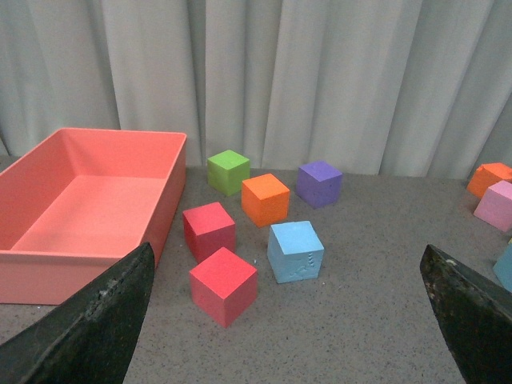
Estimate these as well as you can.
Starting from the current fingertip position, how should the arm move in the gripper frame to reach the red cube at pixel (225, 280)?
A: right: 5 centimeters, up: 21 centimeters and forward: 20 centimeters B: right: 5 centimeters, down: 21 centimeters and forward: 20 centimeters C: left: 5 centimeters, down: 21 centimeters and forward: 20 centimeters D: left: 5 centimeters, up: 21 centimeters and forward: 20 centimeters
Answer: C
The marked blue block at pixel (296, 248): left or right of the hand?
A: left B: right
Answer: B
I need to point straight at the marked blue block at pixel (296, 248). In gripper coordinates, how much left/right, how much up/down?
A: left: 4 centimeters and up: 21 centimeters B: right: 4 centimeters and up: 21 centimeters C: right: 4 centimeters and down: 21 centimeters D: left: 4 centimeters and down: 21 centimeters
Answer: C
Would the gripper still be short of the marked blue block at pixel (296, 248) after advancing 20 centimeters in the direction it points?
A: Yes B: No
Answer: A
